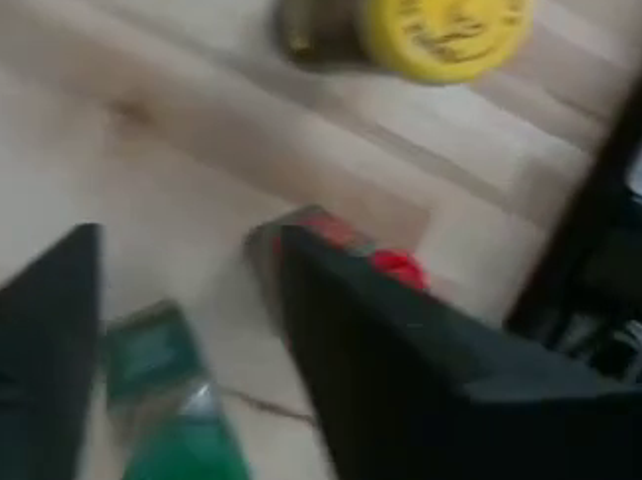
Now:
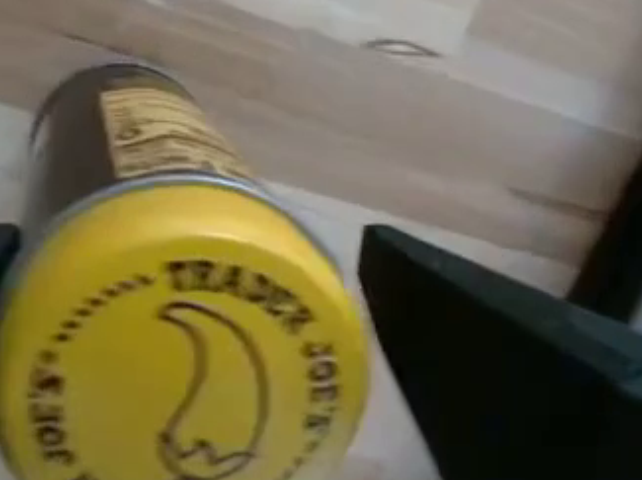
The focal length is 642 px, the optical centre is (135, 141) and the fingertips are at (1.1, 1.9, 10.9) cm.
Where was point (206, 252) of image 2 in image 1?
out of view
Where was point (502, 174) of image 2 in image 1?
[546, 80]
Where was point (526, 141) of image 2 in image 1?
[563, 61]
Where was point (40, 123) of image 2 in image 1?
out of view
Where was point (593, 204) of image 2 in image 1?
[601, 112]
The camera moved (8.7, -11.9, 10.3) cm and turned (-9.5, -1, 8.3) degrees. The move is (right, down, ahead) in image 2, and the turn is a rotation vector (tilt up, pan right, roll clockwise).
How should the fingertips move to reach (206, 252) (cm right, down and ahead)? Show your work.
In image 1: out of view, so can't triangulate
Depth ~ 7.4 cm
Right of the camera = (x - centre x) * depth / focal length = (206 - 135) * 7.4 / 642 = 0.8 cm
Down from the camera = (y - centre y) * depth / focal length = (252 - 141) * 7.4 / 642 = 1.3 cm
From the fingertips = (right, down, depth) - fingertips = (0.8, 1.3, 7.4) - (1.1, 1.9, 10.9) = (-0.3, -0.6, -3.5) cm
Between the fingers? maybe
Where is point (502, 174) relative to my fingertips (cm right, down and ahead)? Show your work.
In image 1: (546, 80)
Lens distortion: small
Without the rotation = (546, 80) rotated by (9.5, 1, -8.3) degrees = (556, -95)
Disparity in y = -95 - 174 = -269 px
Pixels from centre = -95 - 141 = -236 px
Depth = (focal length * move down - pixels from centre * move ahead) / disparity = (642 * (-11.9) - (-236) * 10.3) / (-269) = (-7639.8 - (-2430.8)) / (-269) = -5209 / (-269) = 19.4 cm
Right of the camera = (x - centre x) * depth / focal length = (502 - 135) * 19.4 / 642 = 11.1 cm
Down from the camera = (y - centre y) * depth / focal length = (174 - 141) * 19.4 / 642 = 1.0 cm
From the fingertips = (right, down, depth) - fingertips = (11.1, 1.0, 19.4) - (1.1, 1.9, 10.9) = (10.0, -0.9, 8.5) cm
Between the fingers? no
